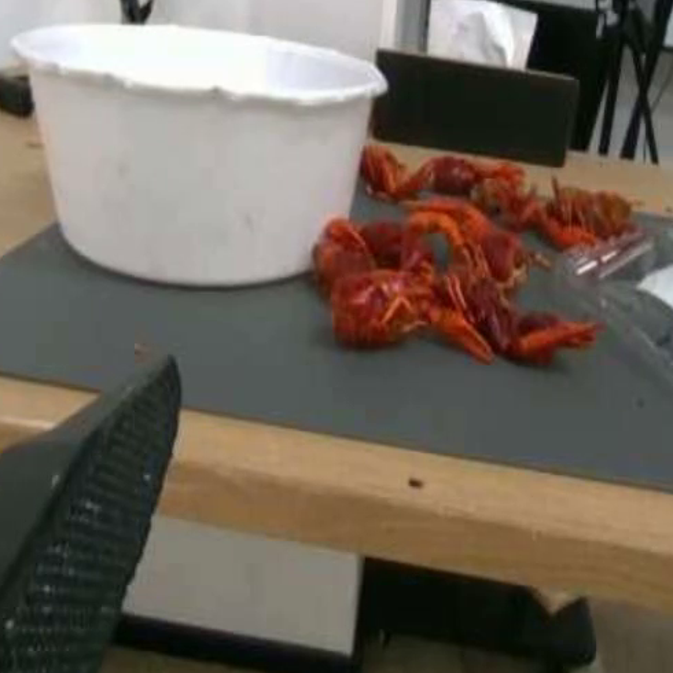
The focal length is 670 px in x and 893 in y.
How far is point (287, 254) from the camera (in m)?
0.40
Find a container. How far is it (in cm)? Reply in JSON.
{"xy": [203, 149], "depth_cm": 35.0}
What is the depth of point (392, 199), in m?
0.57
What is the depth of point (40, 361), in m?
0.31
